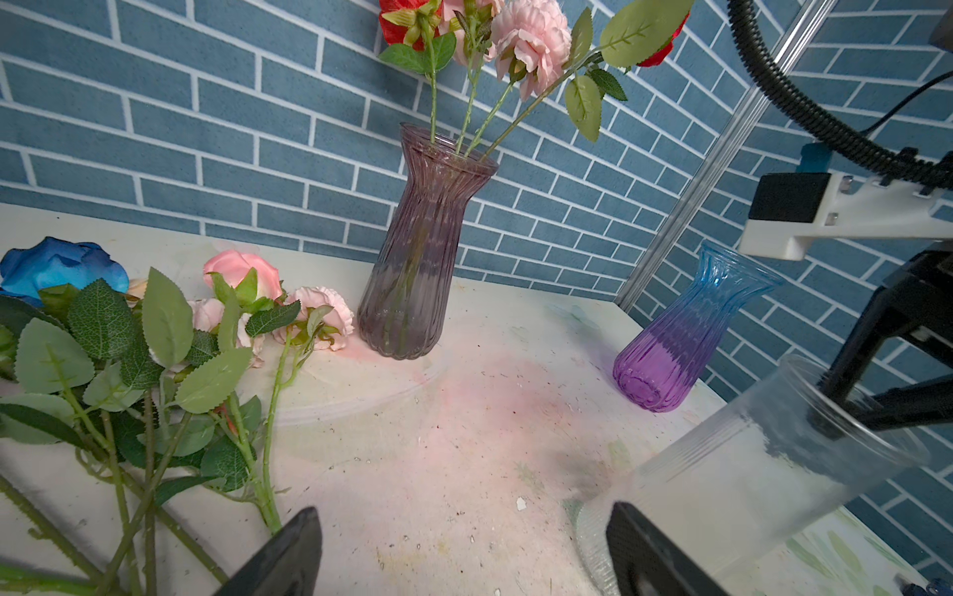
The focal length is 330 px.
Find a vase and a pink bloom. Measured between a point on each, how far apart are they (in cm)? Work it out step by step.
Vase: pixel (402, 311), depth ≈ 36.1 cm
Pink bloom: pixel (531, 36), depth ≈ 29.9 cm
Difference in the image plane ≈ 26.4 cm
Depth difference = 36.1 - 29.9 = 6.2 cm
Total distance = sqrt(difference in the image plane^2 + depth difference^2) = sqrt(26.4^2 + 6.2^2) = 27.1 cm
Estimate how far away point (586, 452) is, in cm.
37.6
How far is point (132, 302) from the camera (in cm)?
26.8
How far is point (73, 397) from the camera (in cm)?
20.6
